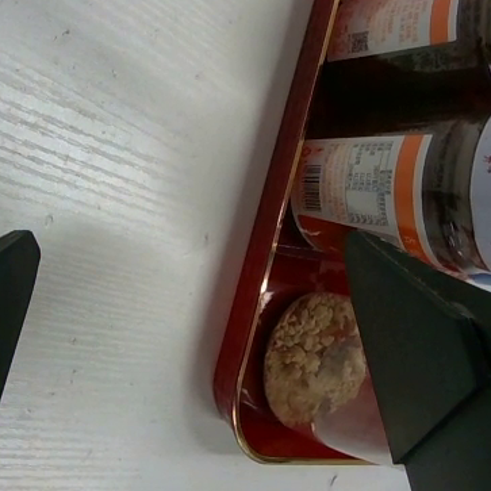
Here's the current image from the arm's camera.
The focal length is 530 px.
Tell me the gap between the fingertips and the red tray @ (283, 271). 100 mm
To get my fingers lined up with the white-capped jar @ (472, 196), which way and how far do I move sideways? 92 mm to the right
How far forward of the tool tip is the white-capped jar @ (472, 196), along the tool axis? 23 mm
